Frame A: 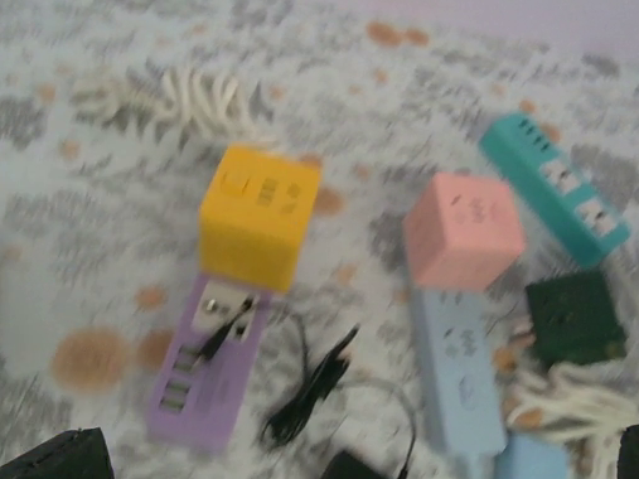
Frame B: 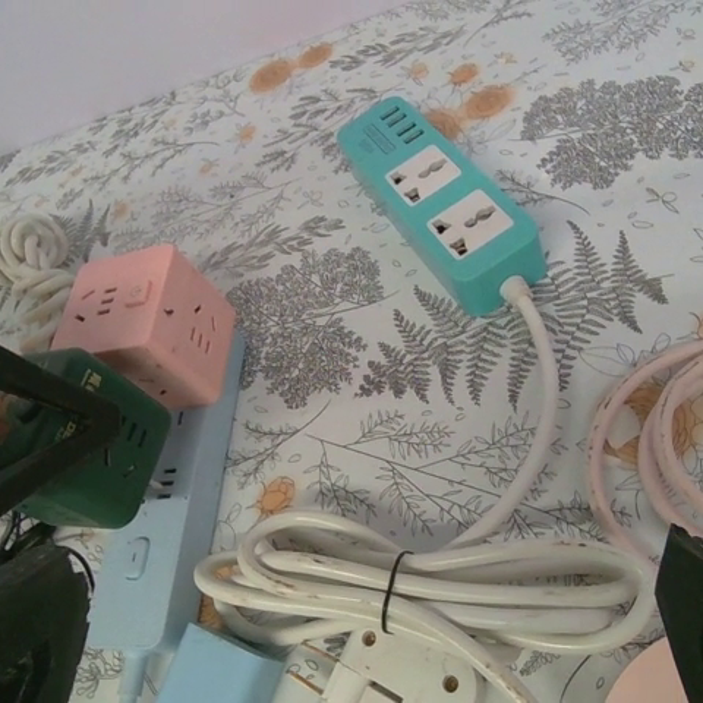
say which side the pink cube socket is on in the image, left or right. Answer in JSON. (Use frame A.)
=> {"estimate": "right"}
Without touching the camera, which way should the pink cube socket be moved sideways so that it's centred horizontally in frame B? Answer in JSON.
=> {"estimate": "right"}
